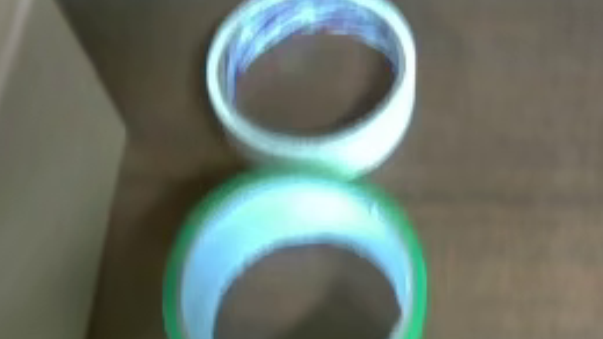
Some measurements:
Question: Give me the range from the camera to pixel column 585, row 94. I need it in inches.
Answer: Estimated at 13.2 inches.

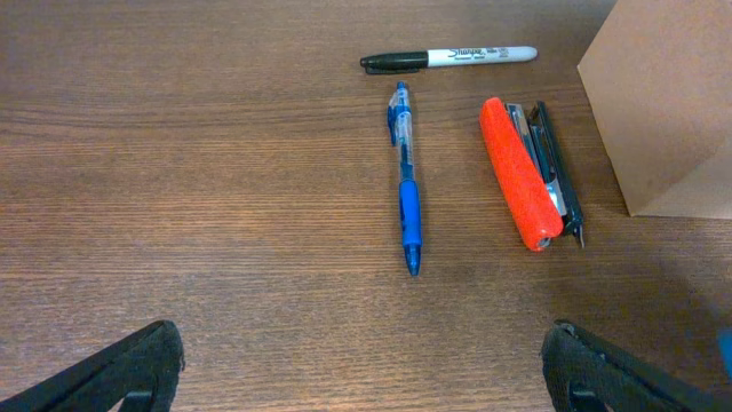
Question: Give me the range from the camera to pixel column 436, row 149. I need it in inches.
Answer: Estimated at 9.8 inches.

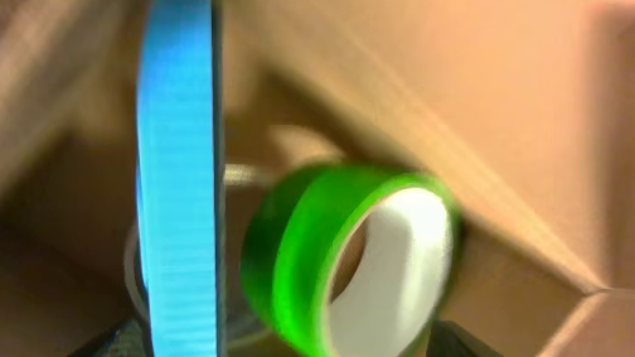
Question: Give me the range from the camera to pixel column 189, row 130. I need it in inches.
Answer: Estimated at 4.0 inches.

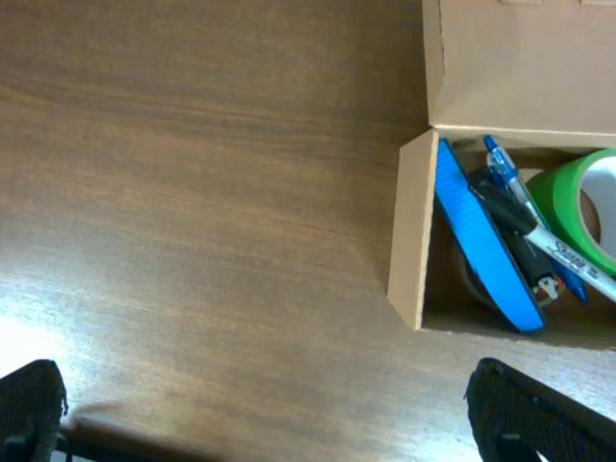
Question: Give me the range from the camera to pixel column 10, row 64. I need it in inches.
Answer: Estimated at 14.8 inches.

